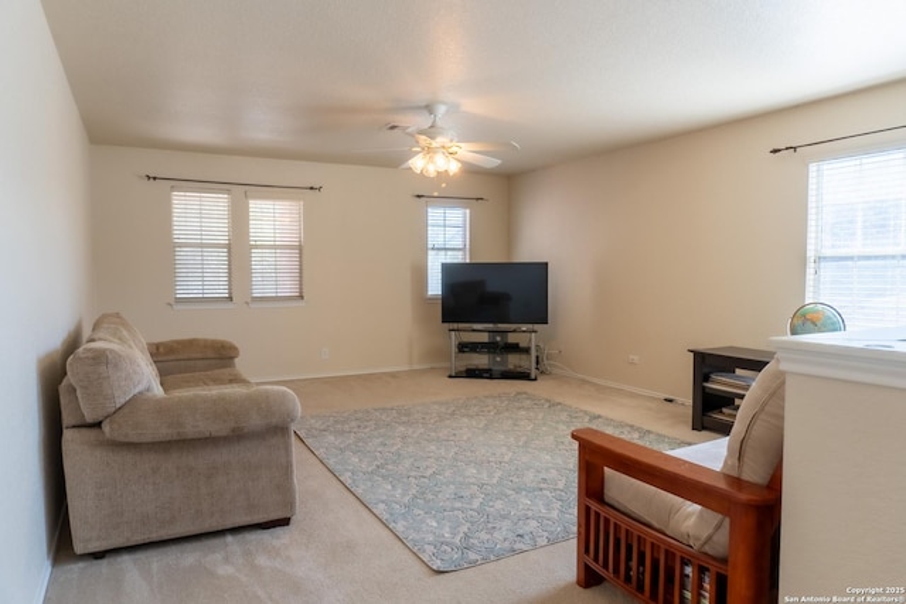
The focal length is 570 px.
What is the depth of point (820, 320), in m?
3.443
